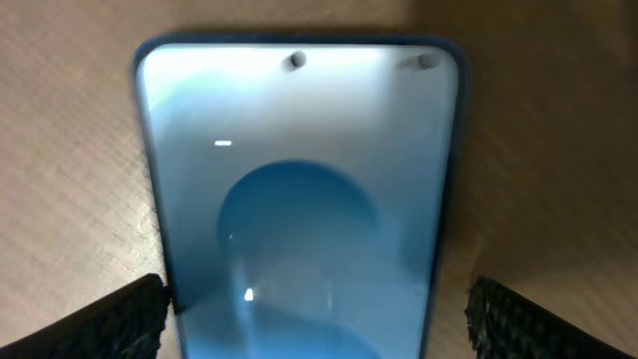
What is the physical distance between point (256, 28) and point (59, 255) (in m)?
0.091

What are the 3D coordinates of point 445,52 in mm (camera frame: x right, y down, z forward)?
(30, -31, 78)

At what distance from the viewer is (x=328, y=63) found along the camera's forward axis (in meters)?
0.079

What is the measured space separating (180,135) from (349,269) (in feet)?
0.196

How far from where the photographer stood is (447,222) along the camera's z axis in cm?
9.4

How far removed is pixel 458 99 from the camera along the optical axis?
8.2 cm

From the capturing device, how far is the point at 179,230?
93mm

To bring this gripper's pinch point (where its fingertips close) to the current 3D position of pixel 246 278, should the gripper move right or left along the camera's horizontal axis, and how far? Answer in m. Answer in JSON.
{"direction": "left", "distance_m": 0.021}

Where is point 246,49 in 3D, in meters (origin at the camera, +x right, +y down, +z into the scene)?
(-0.018, -0.032, 0.078)

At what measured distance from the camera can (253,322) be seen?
0.101 m

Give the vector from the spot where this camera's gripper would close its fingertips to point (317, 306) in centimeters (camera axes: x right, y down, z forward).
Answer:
(0.0, 0.5, 0.3)

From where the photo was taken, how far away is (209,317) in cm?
10.1

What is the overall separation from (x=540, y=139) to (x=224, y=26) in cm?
8.7

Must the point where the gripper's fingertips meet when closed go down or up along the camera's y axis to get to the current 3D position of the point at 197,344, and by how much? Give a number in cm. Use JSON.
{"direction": "down", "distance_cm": 2.0}

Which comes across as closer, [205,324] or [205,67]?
[205,67]

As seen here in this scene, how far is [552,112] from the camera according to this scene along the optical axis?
0.274 ft

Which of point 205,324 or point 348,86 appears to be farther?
point 205,324

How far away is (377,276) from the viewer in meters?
0.096

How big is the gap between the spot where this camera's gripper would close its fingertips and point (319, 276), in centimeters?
0.5

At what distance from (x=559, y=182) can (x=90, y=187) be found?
0.133 m

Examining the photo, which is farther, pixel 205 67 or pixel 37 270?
pixel 37 270

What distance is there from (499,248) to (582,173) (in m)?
0.030

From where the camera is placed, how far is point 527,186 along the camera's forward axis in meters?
0.090

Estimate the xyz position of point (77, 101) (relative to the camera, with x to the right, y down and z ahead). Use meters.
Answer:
(-0.064, -0.021, 0.084)
